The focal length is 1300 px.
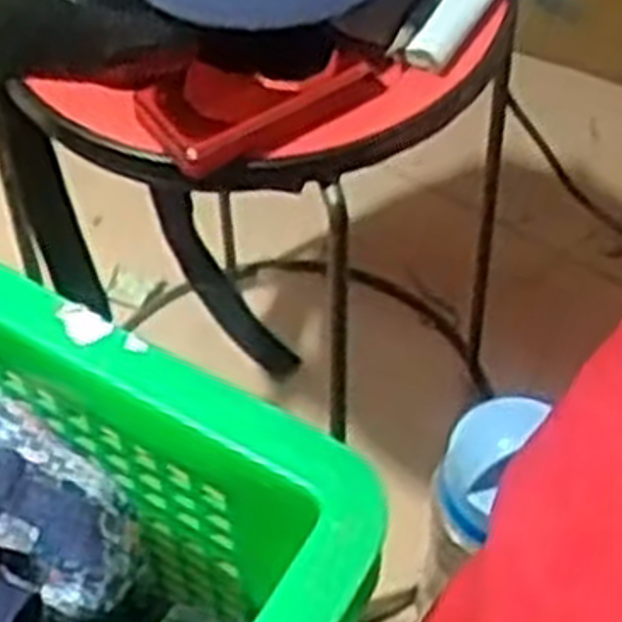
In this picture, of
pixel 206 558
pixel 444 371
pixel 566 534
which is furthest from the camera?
pixel 444 371

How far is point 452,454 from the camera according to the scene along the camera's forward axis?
0.784m

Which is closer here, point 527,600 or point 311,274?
point 527,600

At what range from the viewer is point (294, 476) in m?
0.460

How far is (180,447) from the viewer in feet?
1.603

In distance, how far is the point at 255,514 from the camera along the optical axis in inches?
19.76

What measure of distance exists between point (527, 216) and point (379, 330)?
208 millimetres

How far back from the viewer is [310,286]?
1.160 meters

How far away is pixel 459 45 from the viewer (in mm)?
655

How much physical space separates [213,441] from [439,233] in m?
0.813

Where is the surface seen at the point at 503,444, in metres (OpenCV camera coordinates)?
(0.110, 0.076, 0.760)

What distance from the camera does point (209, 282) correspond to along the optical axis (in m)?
1.151

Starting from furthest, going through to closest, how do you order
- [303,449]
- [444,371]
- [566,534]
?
[444,371], [303,449], [566,534]

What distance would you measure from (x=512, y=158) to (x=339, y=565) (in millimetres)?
883

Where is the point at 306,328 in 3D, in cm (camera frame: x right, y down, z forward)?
(-0.4, 1.5, 113.1)

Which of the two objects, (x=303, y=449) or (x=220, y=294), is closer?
(x=303, y=449)

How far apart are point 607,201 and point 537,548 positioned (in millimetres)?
893

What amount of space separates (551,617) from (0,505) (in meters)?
0.185

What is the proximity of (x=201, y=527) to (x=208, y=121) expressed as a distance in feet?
0.623

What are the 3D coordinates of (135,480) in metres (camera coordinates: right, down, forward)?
(-0.074, 0.071, 0.543)

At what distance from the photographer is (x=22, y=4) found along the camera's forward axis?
610 mm

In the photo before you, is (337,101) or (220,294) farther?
(220,294)

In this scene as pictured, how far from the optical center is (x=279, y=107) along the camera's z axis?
60.9cm
